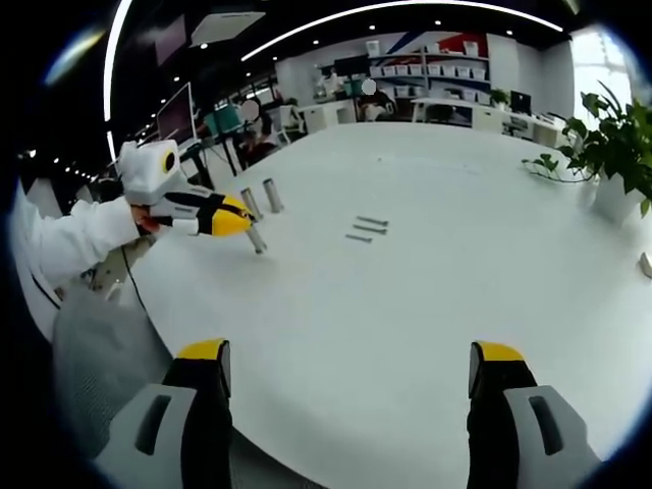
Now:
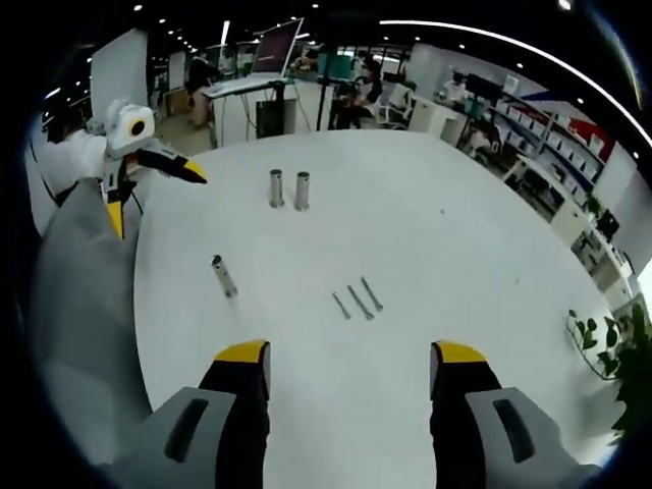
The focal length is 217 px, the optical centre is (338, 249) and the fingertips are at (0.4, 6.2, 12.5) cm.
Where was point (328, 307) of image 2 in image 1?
[349, 242]
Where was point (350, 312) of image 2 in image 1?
[367, 237]
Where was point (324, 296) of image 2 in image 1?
[341, 239]
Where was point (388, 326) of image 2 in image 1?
[400, 230]
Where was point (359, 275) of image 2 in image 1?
[355, 216]
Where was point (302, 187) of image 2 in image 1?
[272, 192]
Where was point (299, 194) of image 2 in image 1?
[271, 199]
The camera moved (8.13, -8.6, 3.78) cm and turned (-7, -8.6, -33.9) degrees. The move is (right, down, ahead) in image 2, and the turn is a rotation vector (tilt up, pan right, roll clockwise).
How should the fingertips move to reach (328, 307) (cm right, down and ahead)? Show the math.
In image 1: (349, 242)
Lens distortion: small
With the camera's turn undone = (349, 242) rotated by (7, 8.6, 33.9) degrees = (390, 233)
Shift in y = 233 - 307 = -74 px
Pixels from centre = 233 - 249 = -16 px
Depth = (focal length * move down - pixels from centre * move ahead) / shift = (217 * (-8.6) - (-16) * 3.78) / (-74) = (-1866.2 - (-60.48)) / (-74) = -1805.72 / (-74) = 24.4 cm
Right of the camera: about -1.1 cm
Down from the camera: about 6.7 cm
Offset = (right, down, depth) - fingertips = (-1.1, 6.7, 24.4) - (0.4, 6.2, 12.5) = (-1.5, 0.5, 11.9) cm
Between the fingers? no
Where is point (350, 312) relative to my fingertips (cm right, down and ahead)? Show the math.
In image 1: (367, 237)
Lens distortion: small
With the camera's turn undone = (367, 237) rotated by (7, 8.6, 33.9) degrees = (409, 240)
Shift in y = 240 - 312 = -72 px
Pixels from centre = 240 - 249 = -9 px
Depth = (focal length * move down - pixels from centre * move ahead) / shift = (217 * (-8.6) - (-9) * 3.78) / (-72) = (-1866.2 - (-34.02)) / (-72) = -1832.18 / (-72) = 25.4 cm
Right of the camera: about 1.6 cm
Down from the camera: about 7.5 cm
Offset = (right, down, depth) - fingertips = (1.6, 7.5, 25.4) - (0.4, 6.2, 12.5) = (1.2, 1.3, 12.9) cm
Between the fingers? no
